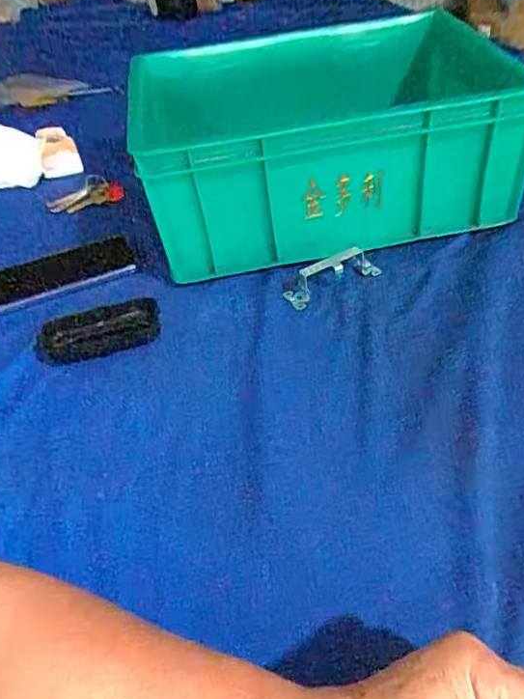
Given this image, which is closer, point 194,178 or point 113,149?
point 194,178

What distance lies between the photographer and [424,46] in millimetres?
848

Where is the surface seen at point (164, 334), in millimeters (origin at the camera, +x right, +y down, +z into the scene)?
(-97, -13, 572)

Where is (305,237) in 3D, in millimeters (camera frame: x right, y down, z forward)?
(50, -122, 629)

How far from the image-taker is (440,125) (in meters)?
0.535

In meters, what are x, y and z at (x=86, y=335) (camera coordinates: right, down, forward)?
(-0.175, -0.012, 0.580)

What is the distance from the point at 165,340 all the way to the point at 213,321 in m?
0.052

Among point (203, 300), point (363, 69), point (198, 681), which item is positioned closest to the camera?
point (198, 681)

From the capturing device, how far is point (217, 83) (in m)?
0.917

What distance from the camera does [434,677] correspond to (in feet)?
0.761

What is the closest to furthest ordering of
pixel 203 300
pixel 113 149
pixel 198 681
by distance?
pixel 198 681
pixel 203 300
pixel 113 149

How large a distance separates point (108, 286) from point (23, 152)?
0.335m

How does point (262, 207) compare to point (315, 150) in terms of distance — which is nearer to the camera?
point (315, 150)

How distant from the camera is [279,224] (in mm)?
614

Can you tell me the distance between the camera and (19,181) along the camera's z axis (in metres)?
0.869

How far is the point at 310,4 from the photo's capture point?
5.420ft

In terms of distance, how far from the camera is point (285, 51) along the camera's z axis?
0.808 metres

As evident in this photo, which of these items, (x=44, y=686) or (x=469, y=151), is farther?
(x=469, y=151)

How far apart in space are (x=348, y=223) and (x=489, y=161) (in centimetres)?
15.4

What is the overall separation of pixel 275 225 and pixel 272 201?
3.6 cm

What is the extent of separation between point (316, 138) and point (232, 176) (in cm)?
8.8

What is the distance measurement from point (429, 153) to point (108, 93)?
758 mm

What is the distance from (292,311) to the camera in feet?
1.894
